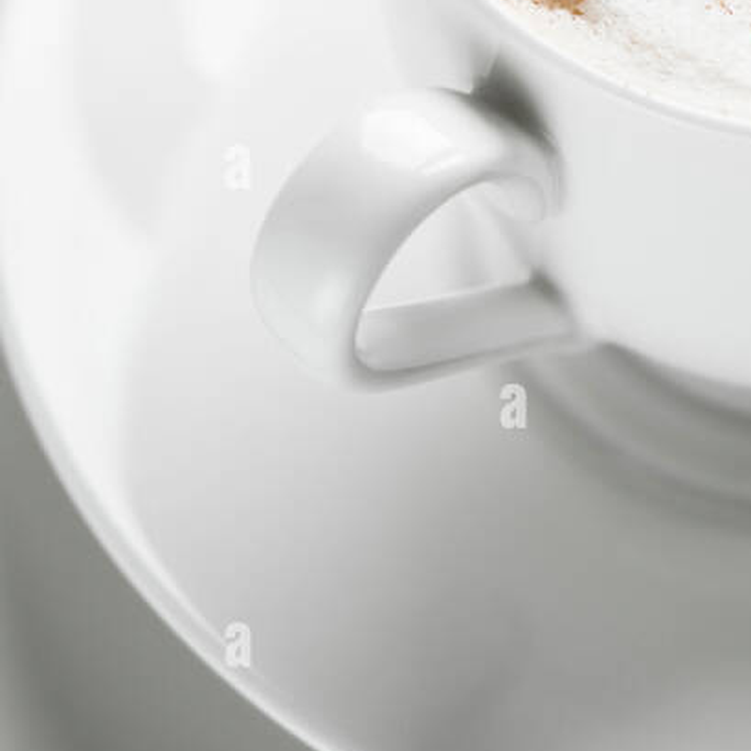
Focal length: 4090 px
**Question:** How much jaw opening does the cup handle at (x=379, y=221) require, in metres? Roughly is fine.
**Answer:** about 0.03 metres

